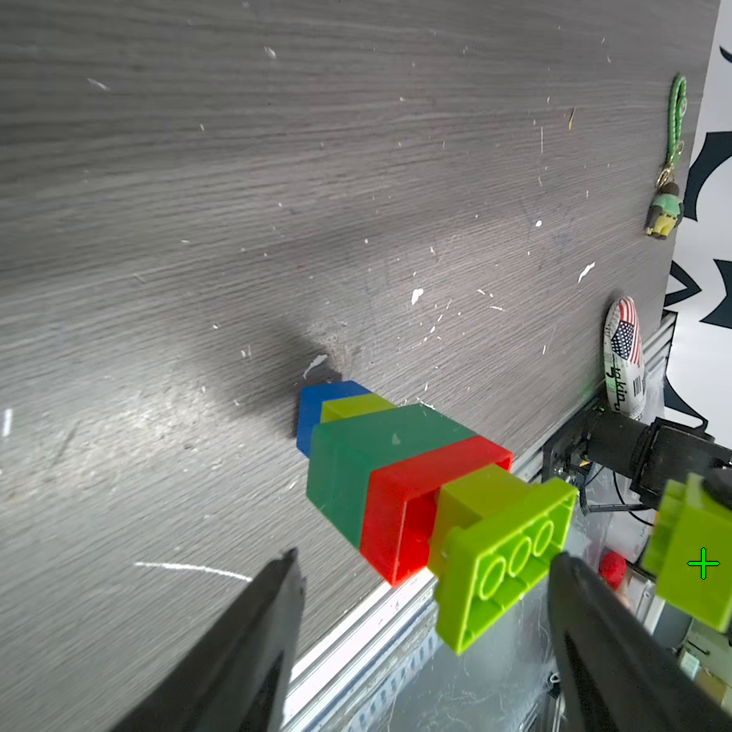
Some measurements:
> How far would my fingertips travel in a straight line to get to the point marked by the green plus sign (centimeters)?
8.8 centimeters
